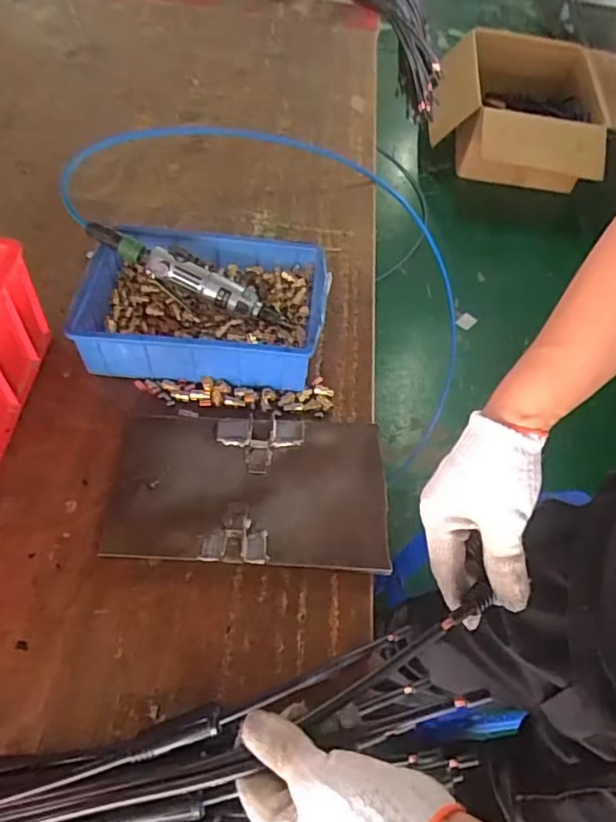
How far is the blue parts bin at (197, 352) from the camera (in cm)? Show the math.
Opposite edges: (74, 297), (325, 319)
Physical size ≈ 32.7 cm
Size in the image = √((325 - 74)² + (319 - 297)²) = 252 px
Focal length ≈ 560 px
Depth = focal length · physical size / size in the image = 560 · 32.7 / 252 = 72.7 cm
